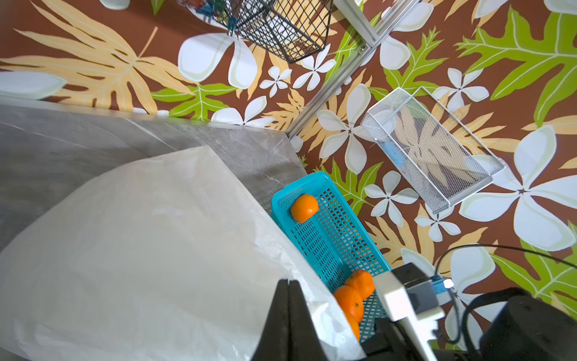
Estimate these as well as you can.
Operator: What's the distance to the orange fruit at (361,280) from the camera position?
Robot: The depth is 49.2 centimetres.
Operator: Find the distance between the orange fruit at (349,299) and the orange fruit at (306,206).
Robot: Around 21.2 centimetres, point to point.
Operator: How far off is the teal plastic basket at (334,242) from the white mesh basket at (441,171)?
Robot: roughly 33.1 centimetres
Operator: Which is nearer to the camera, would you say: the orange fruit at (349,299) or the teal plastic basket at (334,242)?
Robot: The orange fruit.
